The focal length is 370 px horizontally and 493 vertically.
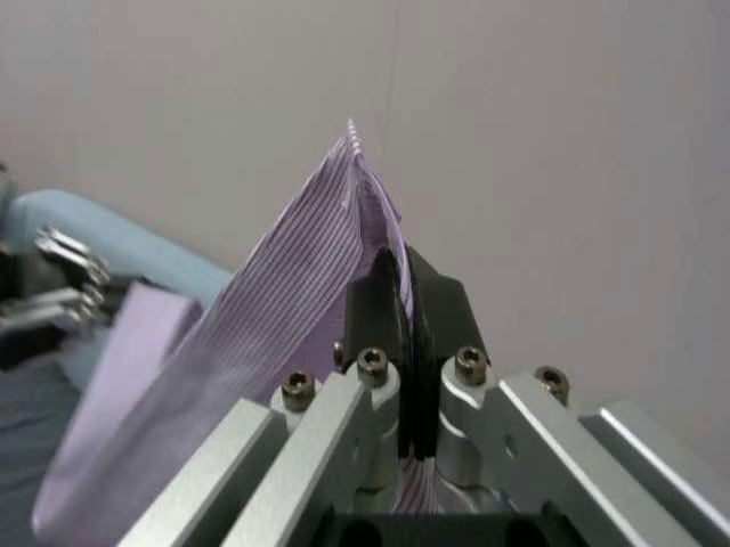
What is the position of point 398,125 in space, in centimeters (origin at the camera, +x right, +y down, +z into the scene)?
(6.5, -18.5, 61.9)

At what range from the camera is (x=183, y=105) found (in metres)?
0.927

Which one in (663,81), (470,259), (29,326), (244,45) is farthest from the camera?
(244,45)

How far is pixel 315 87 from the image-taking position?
70.2cm

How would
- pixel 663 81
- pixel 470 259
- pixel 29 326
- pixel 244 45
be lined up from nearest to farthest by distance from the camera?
pixel 29 326 < pixel 663 81 < pixel 470 259 < pixel 244 45

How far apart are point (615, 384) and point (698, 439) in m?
0.094

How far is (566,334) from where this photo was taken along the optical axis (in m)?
0.521

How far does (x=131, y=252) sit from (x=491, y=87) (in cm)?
89.9

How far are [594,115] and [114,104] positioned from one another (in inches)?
48.41

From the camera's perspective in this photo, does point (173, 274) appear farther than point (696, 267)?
Yes

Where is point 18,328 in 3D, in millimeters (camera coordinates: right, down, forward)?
(-238, 29, 259)

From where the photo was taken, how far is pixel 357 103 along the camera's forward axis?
0.657 meters

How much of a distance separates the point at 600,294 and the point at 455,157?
246 mm

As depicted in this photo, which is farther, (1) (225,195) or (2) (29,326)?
(1) (225,195)

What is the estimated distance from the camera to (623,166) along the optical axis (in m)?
0.457

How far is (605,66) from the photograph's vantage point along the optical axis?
45.3cm

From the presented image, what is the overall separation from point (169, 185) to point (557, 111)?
3.062ft

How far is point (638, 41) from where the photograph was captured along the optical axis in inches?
17.04

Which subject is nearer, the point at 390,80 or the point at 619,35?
the point at 619,35

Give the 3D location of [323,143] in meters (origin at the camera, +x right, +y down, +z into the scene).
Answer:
(-0.069, -0.188, 0.713)

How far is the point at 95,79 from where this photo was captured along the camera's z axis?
1.141 meters

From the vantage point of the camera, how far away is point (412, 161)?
2.019ft

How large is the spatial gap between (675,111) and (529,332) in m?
0.265
